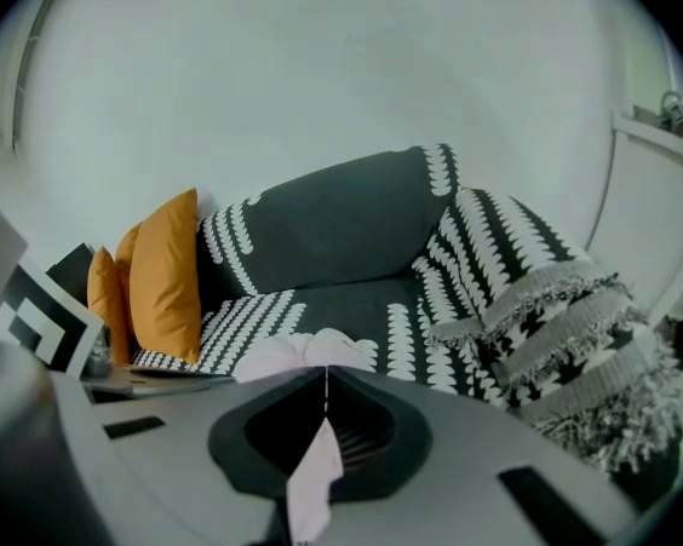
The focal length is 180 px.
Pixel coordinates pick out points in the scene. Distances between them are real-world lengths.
need distance pixel (288, 269) to pixel (336, 144)
Answer: 34.7cm.
Calculate the distance from pixel (276, 166) to pixel (407, 273).
Answer: 43.9cm.
Farther one, pixel (336, 144) or pixel (424, 323)?
Answer: Pixel (336, 144).
Is pixel (478, 329) set back farther from the camera than pixel (407, 273)?
Answer: No.
Find the depth of pixel (288, 269).
Answer: 49.7cm.
Measure how far pixel (424, 323) and pixel (315, 130) are from each other.
Answer: 48.5cm.
What's the distance to pixel (276, 166) from the camera position?
Answer: 42.2cm.
